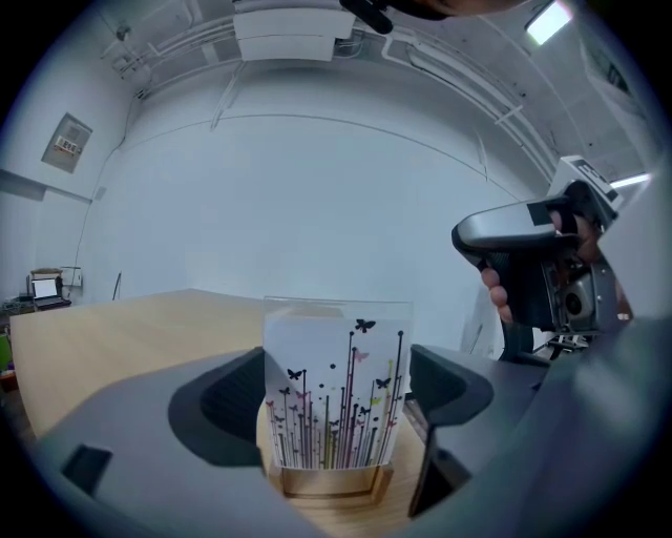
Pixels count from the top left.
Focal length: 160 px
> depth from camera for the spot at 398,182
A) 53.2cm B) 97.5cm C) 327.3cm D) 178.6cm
B
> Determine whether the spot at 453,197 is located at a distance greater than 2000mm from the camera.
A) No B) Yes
A
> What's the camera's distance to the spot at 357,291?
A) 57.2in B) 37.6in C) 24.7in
B
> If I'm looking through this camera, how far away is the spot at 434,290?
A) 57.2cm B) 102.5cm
B
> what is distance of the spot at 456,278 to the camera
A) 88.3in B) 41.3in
B
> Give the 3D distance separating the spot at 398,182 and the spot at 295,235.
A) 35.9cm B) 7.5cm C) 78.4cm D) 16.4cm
C
